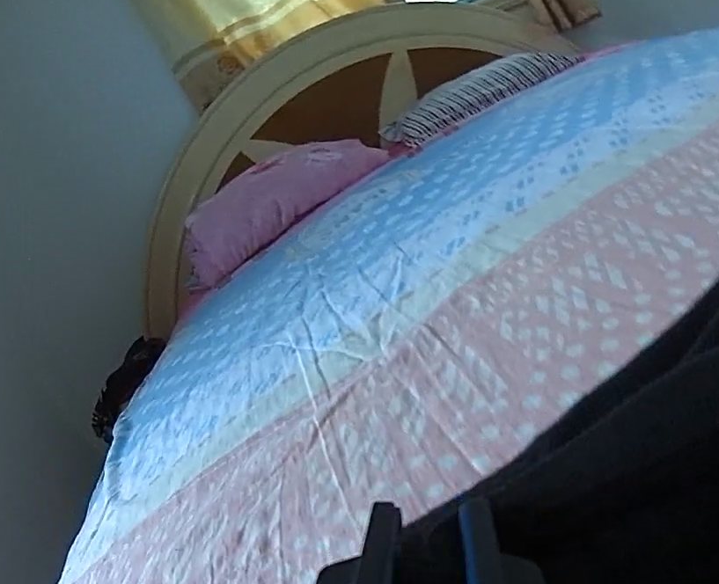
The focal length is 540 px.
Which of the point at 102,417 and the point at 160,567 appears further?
the point at 102,417

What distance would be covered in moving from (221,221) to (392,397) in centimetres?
119.1

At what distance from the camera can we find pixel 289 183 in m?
1.410

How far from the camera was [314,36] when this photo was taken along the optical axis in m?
1.712

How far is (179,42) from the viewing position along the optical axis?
167.0cm

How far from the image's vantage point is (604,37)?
186.7 cm

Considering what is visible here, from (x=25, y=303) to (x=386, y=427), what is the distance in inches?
75.52

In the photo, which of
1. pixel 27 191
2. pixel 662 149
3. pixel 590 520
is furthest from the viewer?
pixel 27 191

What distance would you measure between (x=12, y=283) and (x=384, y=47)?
5.123 ft

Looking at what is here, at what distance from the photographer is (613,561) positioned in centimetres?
9.6

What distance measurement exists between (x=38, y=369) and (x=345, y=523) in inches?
77.49

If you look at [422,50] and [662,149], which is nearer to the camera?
[662,149]

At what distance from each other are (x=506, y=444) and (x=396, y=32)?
71.79 inches

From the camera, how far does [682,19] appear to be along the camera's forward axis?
1854 millimetres

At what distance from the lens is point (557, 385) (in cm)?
23.3

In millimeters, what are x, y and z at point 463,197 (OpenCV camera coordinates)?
(121, -115, 634)

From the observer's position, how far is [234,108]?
67.92 inches

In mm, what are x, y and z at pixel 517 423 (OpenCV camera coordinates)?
(70, 57, 226)

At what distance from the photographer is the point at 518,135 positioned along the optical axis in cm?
84.8

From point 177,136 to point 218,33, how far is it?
0.386 m

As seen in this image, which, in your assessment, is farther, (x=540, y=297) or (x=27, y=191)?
(x=27, y=191)

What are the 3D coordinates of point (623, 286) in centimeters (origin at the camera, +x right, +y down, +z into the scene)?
(14.4, -0.7, 27.4)

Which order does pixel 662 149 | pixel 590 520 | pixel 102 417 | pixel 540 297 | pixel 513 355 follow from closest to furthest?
1. pixel 590 520
2. pixel 513 355
3. pixel 540 297
4. pixel 662 149
5. pixel 102 417
